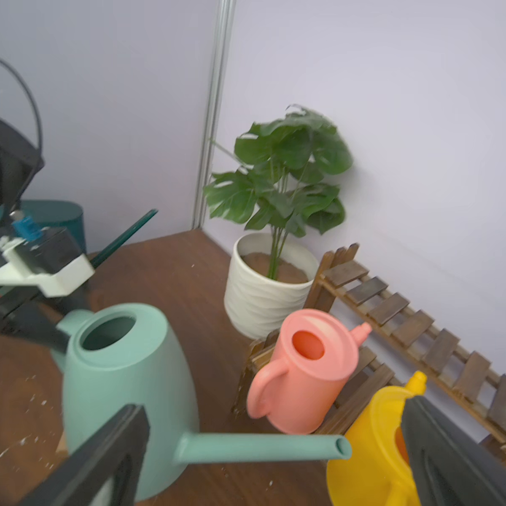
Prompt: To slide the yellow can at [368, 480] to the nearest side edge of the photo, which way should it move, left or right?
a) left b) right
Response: b)

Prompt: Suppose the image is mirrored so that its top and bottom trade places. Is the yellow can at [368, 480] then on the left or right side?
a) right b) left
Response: a)

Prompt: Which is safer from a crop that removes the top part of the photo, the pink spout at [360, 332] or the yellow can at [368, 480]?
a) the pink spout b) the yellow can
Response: b)

